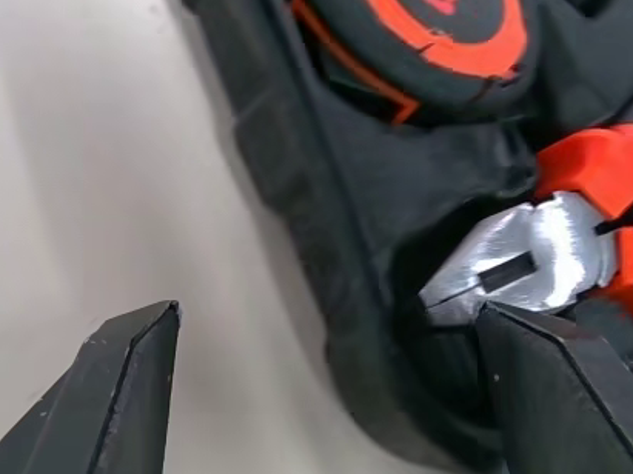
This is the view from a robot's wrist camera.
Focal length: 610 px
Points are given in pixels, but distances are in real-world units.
Prompt: Please estimate how far pixel (308, 217) lies from pixel (298, 434). Reply in plain English.
Response: Just about 43 mm.

Prompt: Report the depth value at pixel (308, 217). Reply in plain English.
Response: Approximately 110 mm.

Prompt: What's the depth of pixel (231, 236) in this frame? Reply in plain English.
Response: 123 mm from the camera.

Prompt: What is the depth value of pixel (110, 223)? Reply in plain English.
Response: Roughly 113 mm.

Prompt: Could you estimate how far pixel (595, 151) is from the camera? Reply in plain English.
Response: It's about 125 mm away.

Prompt: For the log: distance between pixel (39, 25) and pixel (231, 236)? Reply in plain English.
Response: Around 56 mm.

Prompt: What depth would a depth sensor at the camera report for pixel (298, 434)? Reply in plain English.
Response: The depth is 116 mm.

Prompt: Along the viewing direction, how far away is pixel (39, 25)? Reply in plain English.
Response: Around 120 mm.

